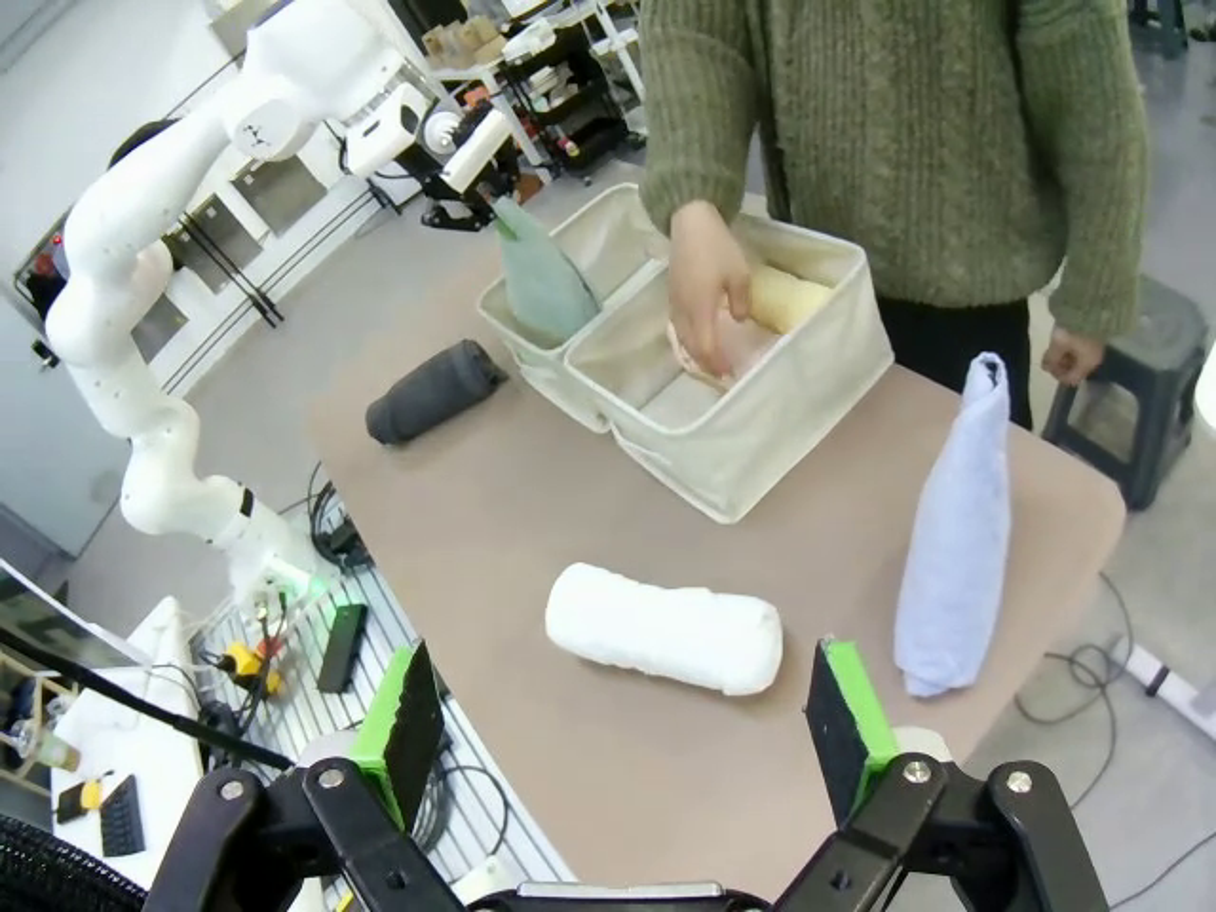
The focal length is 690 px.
Operator: To grasp the dark grey terry roll located at column 453, row 379, what opening width is needed?
Options: 13.7 cm | 8.6 cm
Robot: 8.6 cm
Operator: Before the grasp: does the white roll located at column 703, row 637 fit within a 4.6 cm grip aperture?
Options: No | Yes
Robot: No
Operator: What's the 3D distance the white roll located at column 703, row 637 to the grey stool located at column 1154, row 361?
Options: 53.1 cm | 113.8 cm
Robot: 113.8 cm
Operator: Depth reading at the light blue towel located at column 947, row 612?
Options: 48.2 cm | 86.9 cm
Robot: 48.2 cm
Operator: Find the distance between the dark grey terry roll located at column 453, row 379 and the camera.
Options: 35.6 cm | 58.1 cm | 21.9 cm | 94.7 cm
Robot: 94.7 cm
